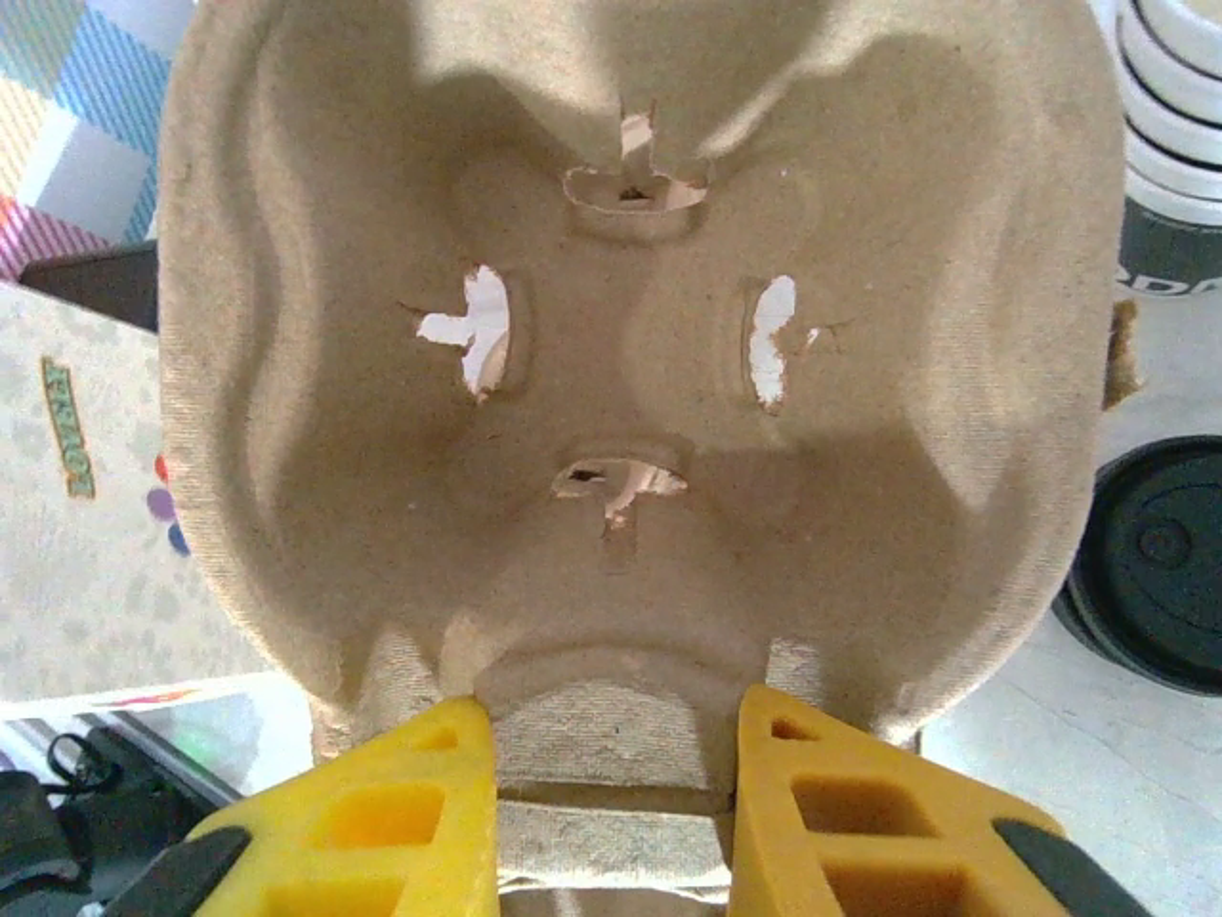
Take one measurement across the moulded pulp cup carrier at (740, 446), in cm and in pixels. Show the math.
Actual span ≈ 10.1 cm
Opposite edges: (165, 446), (1093, 446)
Span in pixels = 1093 - 165 = 928 px
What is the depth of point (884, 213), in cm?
9.9
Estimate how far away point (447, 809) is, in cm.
6.6
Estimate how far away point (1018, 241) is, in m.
0.083
